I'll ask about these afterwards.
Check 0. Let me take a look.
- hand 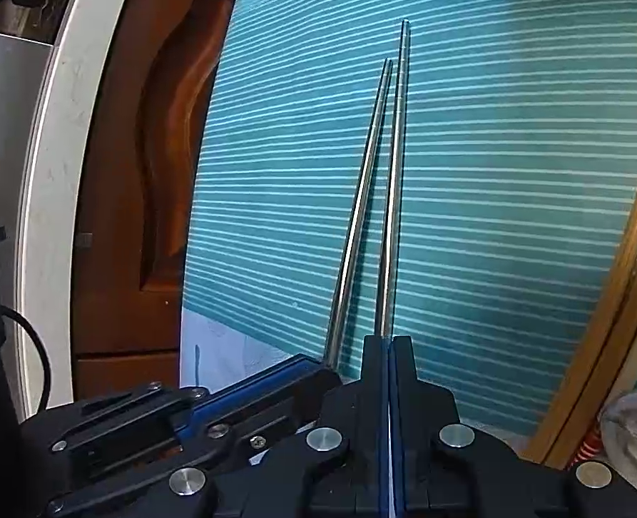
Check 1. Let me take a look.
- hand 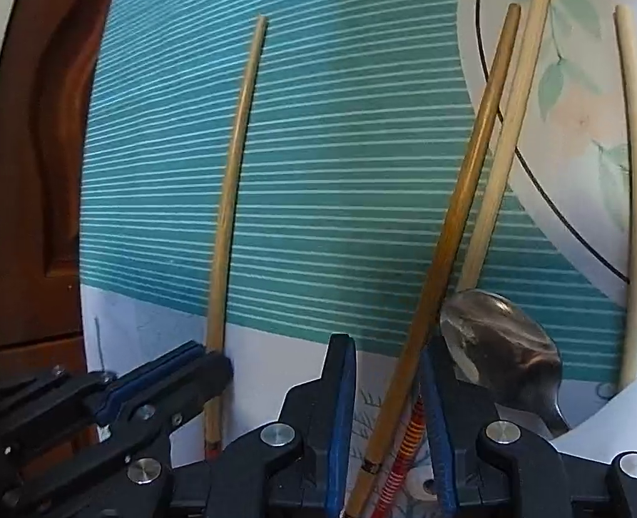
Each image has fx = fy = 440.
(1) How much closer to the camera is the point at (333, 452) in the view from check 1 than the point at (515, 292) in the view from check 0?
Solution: 6.8 cm
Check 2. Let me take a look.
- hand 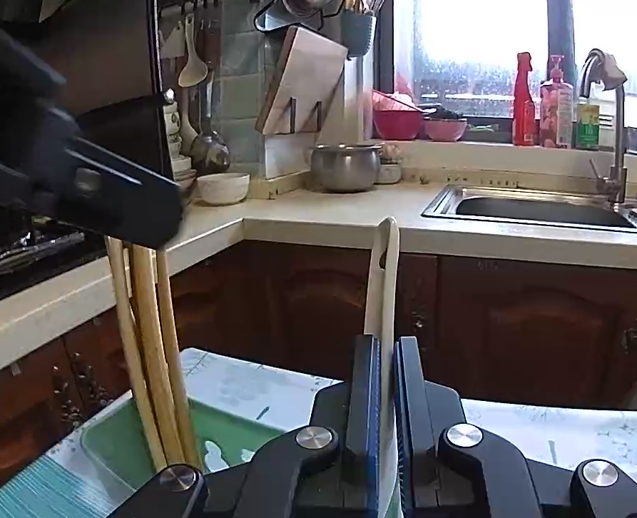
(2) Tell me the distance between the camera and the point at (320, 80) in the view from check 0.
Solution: ~23.0 cm
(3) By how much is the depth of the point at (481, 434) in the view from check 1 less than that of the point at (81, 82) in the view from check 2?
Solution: 90.6 cm
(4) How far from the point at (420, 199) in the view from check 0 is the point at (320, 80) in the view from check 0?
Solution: ~9.9 cm
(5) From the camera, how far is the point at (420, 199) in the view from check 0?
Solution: ~18.1 cm
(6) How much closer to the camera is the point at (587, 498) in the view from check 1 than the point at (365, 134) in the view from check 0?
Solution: 14.5 cm
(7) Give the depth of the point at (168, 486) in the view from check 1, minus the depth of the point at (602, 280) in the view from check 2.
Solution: -68.9 cm
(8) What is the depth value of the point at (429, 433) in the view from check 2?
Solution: ~8.4 cm
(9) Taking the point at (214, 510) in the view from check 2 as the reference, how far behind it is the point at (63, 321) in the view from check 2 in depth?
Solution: ~46.2 cm
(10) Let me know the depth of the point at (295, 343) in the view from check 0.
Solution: ~23.5 cm
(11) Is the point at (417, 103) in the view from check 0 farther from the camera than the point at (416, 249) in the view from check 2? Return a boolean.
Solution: False
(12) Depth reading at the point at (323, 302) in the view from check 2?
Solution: ~102.9 cm
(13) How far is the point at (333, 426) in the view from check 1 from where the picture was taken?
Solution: ~8.7 cm
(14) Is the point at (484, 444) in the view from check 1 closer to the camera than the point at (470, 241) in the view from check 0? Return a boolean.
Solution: True
